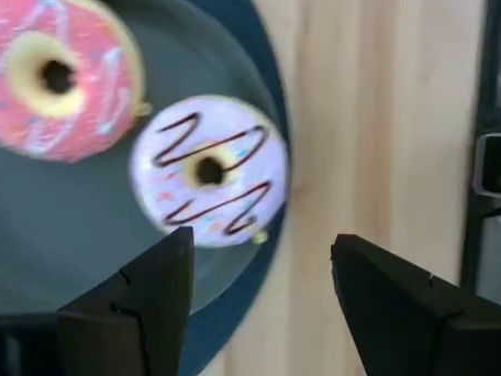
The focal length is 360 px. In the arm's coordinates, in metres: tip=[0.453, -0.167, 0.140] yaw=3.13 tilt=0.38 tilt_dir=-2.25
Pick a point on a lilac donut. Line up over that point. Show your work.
Lilac donut: at (208, 170)
Going straight down, the gripper lands at: (221, 213)
Offset right in the picture ≈ -0.005 m
Offset up in the picture ≈ 0.021 m
Picture right, in the arm's axes = (cos(yaw), sin(yaw)) = (cos(3.13), sin(3.13)) = (-1.000, 0.012)
Picture up, in the arm's axes = (-sin(yaw), cos(yaw)) = (-0.012, -1.000)
Move = offset right · picture right + offset up · picture up = -0.005 · (-1.000, 0.012) + 0.021 · (-0.012, -1.000) = (0.005, -0.021) m
Target = tip + move = (0.453, -0.167) + (0.005, -0.021) = (0.458, -0.188) m
Length of the move = √(0.005² + (-0.021)²) = 0.022 m
Lined up to begin with (within 0.02 m)? 0.022 ≥ 0.02, so no
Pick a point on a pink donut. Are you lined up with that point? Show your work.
Pink donut: at (45, 75)
Going straight down, the gripper lands at: (221, 213)
Offset right in the picture ≈ -0.082 m
Offset up in the picture ≈ 0.067 m
Picture right, in the arm's axes = (cos(yaw), sin(yaw)) = (cos(3.13), sin(3.13)) = (-1.000, 0.012)
Picture up, in the arm's axes = (-sin(yaw), cos(yaw)) = (-0.012, -1.000)
Move = offset right · picture right + offset up · picture up = -0.082 · (-1.000, 0.012) + 0.067 · (-0.012, -1.000) = (0.081, -0.068) m
Target = tip + move = (0.453, -0.167) + (0.081, -0.068) = (0.534, -0.235) m
Length of the move = √(0.081² + (-0.068)²) = 0.106 m
Lined up (within 0.02 m)? 0.106 ≥ 0.02, so no
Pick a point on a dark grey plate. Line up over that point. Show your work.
Dark grey plate: at (11, 234)
Going straight down, the gripper lands at: (221, 213)
Offset right in the picture ≈ -0.106 m
Offset up in the picture ≈ -0.012 m
Picture right, in the arm's axes = (cos(yaw), sin(yaw)) = (cos(3.13), sin(3.13)) = (-1.000, 0.012)
Picture up, in the arm's axes = (-sin(yaw), cos(yaw)) = (-0.012, -1.000)
Move = offset right · picture right + offset up · picture up = -0.106 · (-1.000, 0.012) + (-0.012) · (-0.012, -1.000) = (0.106, 0.011) m
Target = tip + move = (0.453, -0.167) + (0.106, 0.011) = (0.559, -0.156) m
Length of the move = √(0.106² + 0.011²) = 0.107 m
Lined up to begin with (within 0.02 m)? 0.107 ≥ 0.02, so no
